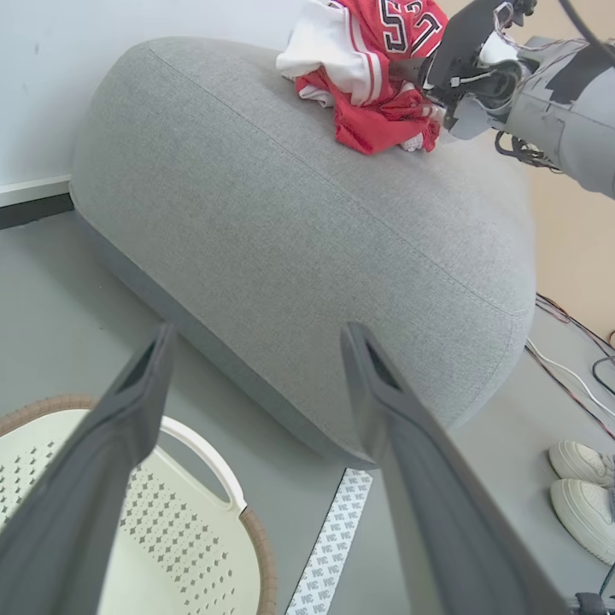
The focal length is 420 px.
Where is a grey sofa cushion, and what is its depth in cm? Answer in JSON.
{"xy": [284, 236], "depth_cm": 42.4}
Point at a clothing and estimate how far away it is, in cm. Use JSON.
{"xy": [353, 35], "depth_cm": 44.6}
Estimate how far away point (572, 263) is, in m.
1.34
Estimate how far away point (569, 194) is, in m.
1.28
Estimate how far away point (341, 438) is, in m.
0.48
